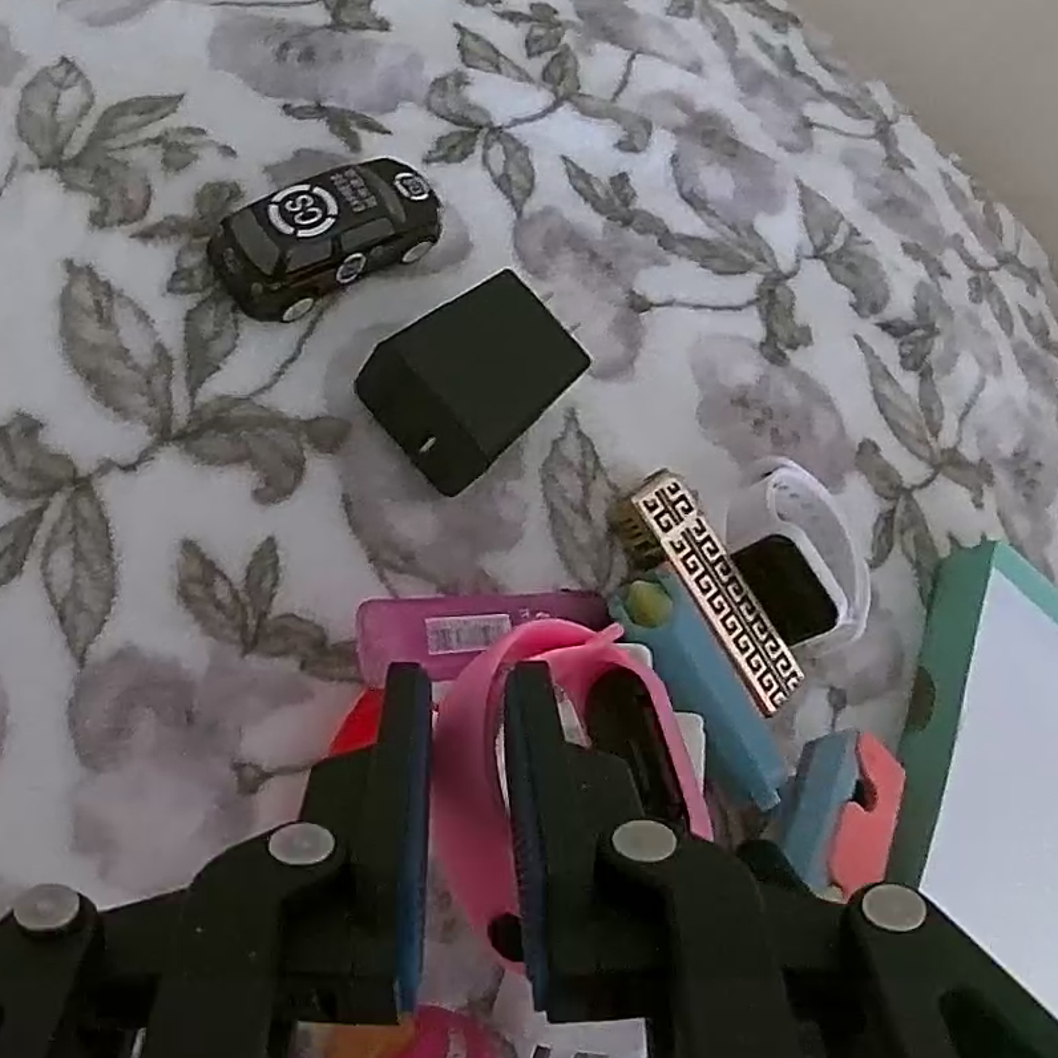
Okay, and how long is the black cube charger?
57 mm

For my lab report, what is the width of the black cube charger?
40 mm

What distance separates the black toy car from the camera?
207 mm

